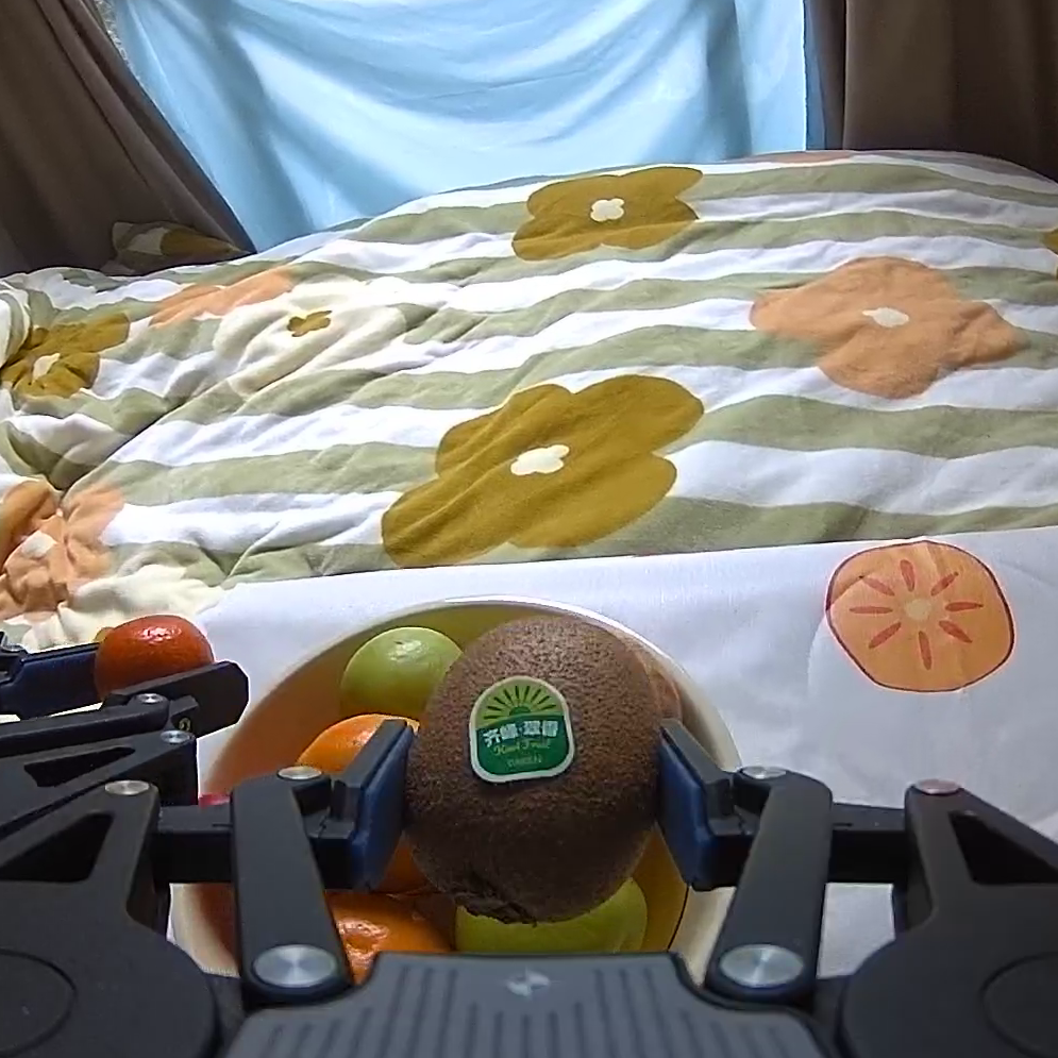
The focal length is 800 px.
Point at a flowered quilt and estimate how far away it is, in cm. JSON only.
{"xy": [793, 348], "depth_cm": 75.2}
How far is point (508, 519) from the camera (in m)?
0.662
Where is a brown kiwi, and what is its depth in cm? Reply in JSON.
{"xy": [534, 847], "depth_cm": 11.6}
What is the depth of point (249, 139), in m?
1.392
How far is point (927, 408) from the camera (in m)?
0.661
